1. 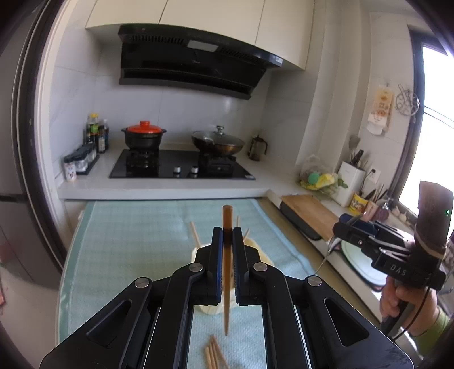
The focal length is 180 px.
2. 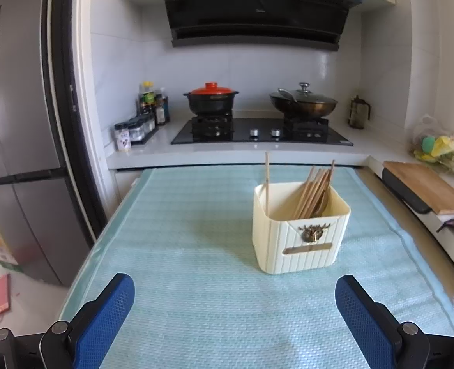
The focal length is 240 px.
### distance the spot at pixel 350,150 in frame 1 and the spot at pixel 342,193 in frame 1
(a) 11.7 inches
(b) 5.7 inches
a

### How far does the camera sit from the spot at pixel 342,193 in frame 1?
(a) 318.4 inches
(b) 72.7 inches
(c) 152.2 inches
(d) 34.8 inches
d

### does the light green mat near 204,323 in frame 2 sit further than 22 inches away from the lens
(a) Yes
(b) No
b

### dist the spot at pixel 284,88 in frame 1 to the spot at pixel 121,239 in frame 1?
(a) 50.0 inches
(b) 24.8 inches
a

